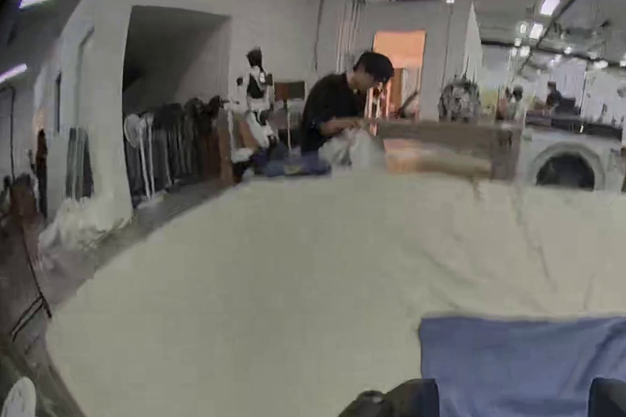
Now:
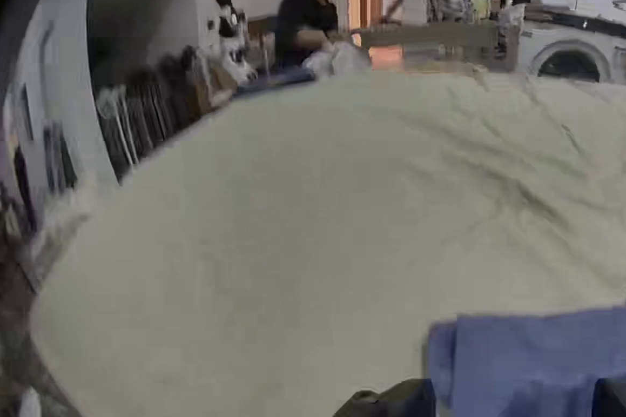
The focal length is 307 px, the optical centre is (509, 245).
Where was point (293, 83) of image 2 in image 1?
[308, 173]
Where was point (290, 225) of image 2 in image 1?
[298, 335]
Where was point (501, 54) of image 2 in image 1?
[504, 154]
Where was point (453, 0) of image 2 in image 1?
[463, 100]
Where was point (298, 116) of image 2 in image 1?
[309, 217]
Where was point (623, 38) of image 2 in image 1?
[617, 139]
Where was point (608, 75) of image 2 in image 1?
[602, 178]
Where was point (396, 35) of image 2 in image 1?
[409, 129]
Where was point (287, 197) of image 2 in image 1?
[296, 308]
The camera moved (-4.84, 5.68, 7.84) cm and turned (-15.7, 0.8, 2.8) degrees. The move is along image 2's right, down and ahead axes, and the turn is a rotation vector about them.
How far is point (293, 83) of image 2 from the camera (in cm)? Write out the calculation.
In image 1: (308, 173)
Lens distortion: too large to triangulate
Depth by eye ≈ 72.5 cm
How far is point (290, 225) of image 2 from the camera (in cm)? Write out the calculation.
In image 1: (298, 335)
Lens distortion: too large to triangulate
Depth by eye ≈ 25.6 cm
